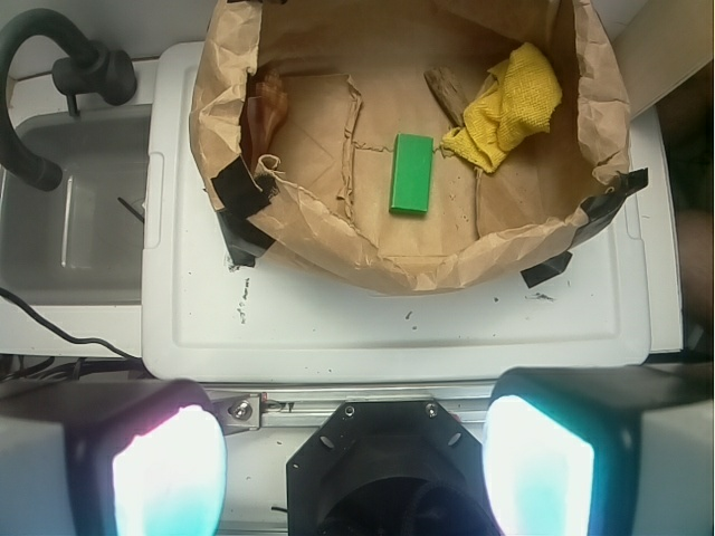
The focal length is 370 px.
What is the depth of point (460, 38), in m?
0.280
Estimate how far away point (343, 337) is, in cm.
28.2
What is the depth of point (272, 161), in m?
0.178
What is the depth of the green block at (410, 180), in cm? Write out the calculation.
Actual size ≈ 6.2 cm
Edge pixels: (408, 213), (415, 136)
Size in pixels = √((415 − 408)² + (213 − 136)²) = 77 px
Distance from the camera = focal length × actual size / size in pixels = 370 × 6.2 / 77 = 29.8 cm
